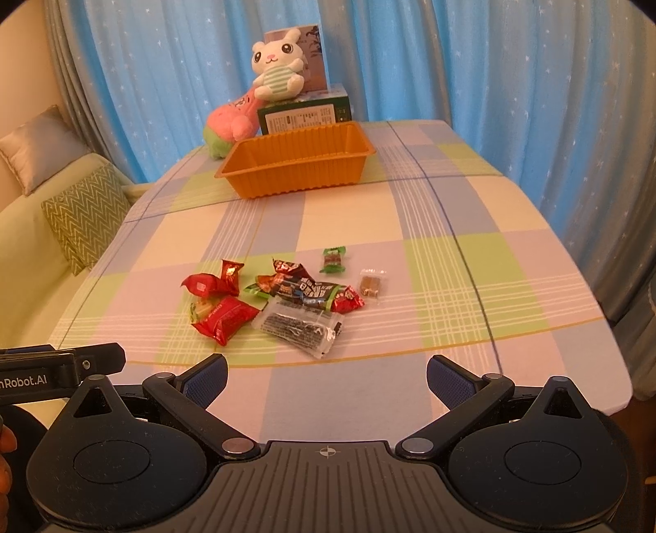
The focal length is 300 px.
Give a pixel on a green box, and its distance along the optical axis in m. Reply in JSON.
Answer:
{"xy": [305, 112], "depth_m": 0.588}

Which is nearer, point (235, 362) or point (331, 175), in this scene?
point (235, 362)

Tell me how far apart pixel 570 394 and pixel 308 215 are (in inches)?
17.34

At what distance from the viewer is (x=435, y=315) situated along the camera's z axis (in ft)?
1.002

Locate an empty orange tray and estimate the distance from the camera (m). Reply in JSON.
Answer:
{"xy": [297, 174], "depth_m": 0.489}

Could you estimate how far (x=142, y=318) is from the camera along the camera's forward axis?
0.360 meters

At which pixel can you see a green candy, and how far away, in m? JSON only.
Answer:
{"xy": [333, 259], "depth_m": 0.368}

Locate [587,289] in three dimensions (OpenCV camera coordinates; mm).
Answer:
(328, 8, 284)

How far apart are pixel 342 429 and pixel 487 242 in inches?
11.83

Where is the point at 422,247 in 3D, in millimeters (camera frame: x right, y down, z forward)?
(123, -47, 383)

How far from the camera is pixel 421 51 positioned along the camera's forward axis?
0.661 meters

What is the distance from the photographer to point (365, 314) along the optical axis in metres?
0.321

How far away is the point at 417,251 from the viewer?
0.379 m

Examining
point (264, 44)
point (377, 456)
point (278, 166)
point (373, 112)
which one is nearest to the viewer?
point (377, 456)

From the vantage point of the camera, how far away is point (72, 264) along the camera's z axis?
3.372 feet

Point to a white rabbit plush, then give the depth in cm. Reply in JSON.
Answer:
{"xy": [279, 69], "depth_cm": 54.9}

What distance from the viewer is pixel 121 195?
1150 mm

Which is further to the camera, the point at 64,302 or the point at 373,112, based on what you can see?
the point at 64,302

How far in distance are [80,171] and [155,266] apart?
1165 millimetres

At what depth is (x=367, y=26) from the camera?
25.39 inches

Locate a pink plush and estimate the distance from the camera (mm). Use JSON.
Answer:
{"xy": [230, 122], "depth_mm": 652}

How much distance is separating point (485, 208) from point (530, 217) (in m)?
0.078
